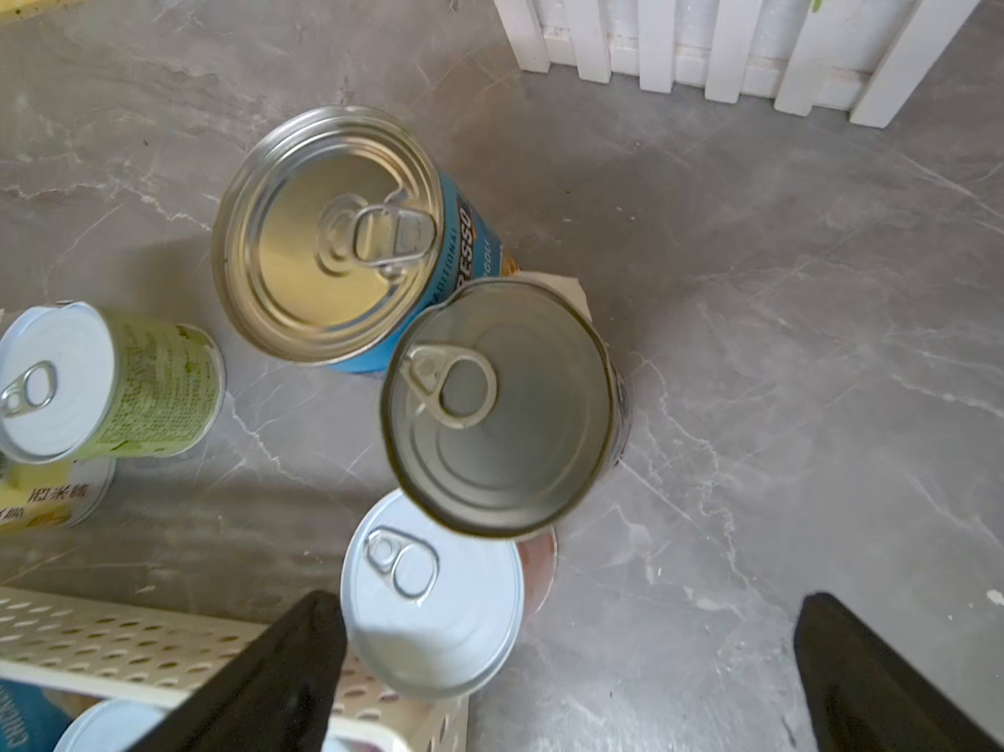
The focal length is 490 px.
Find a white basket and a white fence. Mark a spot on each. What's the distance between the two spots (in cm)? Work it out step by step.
White basket: at (81, 646), depth ≈ 22.2 cm
White fence: at (658, 9), depth ≈ 22.2 cm
Difference in the image plane ≈ 37.9 cm
Depth difference = 22.2 - 22.2 = 0.0 cm
Total distance = √(difference in the image plane² + depth difference²) = √(37.9² + 0.0²) = 37.9 cm
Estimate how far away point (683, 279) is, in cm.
25.4
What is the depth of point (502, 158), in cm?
28.4
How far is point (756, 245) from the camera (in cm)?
25.1
